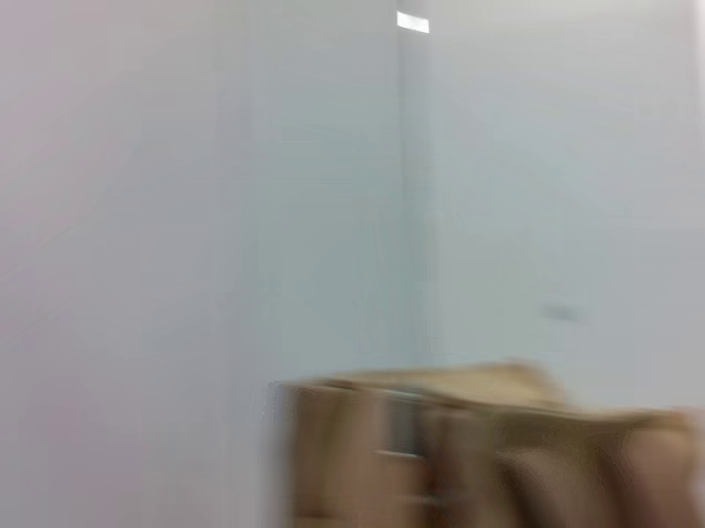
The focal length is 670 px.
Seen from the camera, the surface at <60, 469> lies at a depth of 482 millimeters.
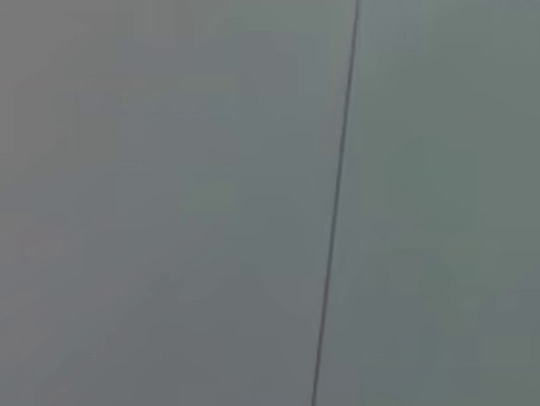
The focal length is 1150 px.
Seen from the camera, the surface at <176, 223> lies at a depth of 535 millimeters.
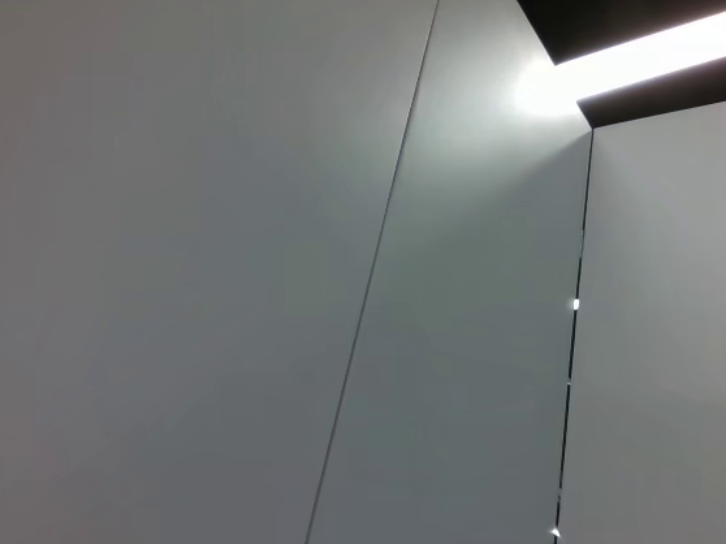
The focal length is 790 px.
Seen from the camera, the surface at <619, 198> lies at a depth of 1061 millimeters.
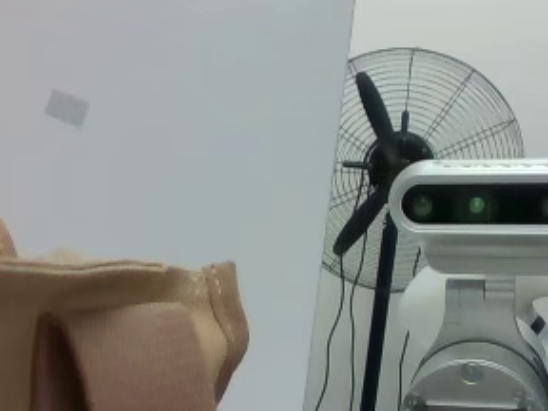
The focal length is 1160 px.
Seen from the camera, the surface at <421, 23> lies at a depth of 2107 millimeters.
